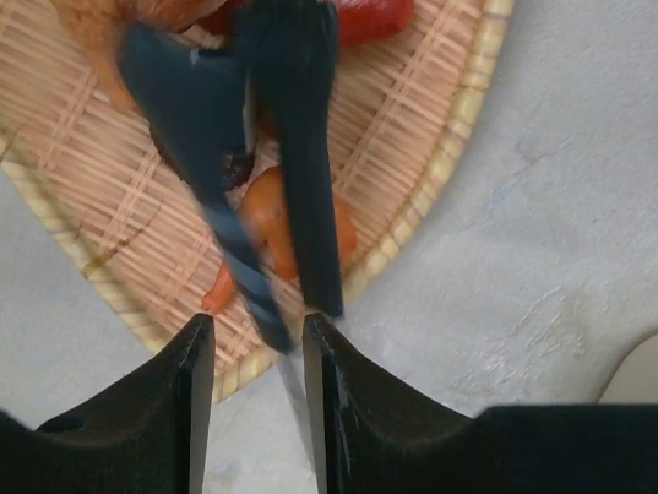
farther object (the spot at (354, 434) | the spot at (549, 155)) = The spot at (549, 155).
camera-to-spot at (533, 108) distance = 9 inches.
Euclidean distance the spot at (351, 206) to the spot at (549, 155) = 3 inches.
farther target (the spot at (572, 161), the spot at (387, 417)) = The spot at (572, 161).
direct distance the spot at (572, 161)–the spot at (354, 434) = 8 inches.
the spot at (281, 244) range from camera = 9 inches.
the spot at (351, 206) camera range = 9 inches.
